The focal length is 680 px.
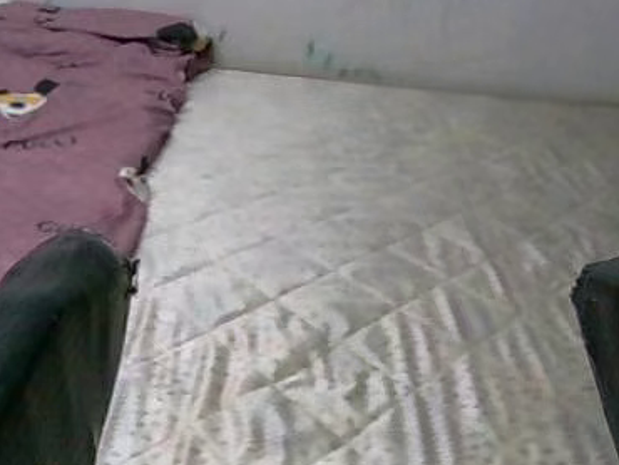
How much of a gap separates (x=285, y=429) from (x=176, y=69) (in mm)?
852

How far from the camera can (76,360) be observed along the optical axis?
0.256 ft

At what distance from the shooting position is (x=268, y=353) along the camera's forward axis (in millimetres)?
692

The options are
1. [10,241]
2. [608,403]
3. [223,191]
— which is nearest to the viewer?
[608,403]

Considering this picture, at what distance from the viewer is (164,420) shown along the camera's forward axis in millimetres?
600

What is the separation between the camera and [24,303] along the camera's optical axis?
0.073 metres

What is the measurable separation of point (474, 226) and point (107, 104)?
0.608m

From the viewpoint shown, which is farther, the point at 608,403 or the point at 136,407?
the point at 136,407

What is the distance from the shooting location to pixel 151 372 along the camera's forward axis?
650 millimetres

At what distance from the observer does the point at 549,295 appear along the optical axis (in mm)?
841

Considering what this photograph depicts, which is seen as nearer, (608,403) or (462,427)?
(608,403)

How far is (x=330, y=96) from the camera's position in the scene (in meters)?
1.366

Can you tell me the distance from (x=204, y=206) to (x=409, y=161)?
1.244ft

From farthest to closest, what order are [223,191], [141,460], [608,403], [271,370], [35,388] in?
[223,191]
[271,370]
[141,460]
[608,403]
[35,388]

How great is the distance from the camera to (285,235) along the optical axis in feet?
2.932

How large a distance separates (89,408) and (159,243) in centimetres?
77.4

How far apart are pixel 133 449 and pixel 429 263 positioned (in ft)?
1.467

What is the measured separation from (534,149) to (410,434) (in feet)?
2.536

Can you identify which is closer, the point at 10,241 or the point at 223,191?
the point at 10,241

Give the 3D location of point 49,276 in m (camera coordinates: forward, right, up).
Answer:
(0.079, -0.030, -0.005)

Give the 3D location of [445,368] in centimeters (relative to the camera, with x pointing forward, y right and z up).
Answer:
(70.1, 13.9, -13.9)

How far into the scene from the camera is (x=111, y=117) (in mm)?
1071

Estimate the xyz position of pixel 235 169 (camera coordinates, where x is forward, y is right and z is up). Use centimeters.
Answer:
(103.9, -11.3, 9.4)
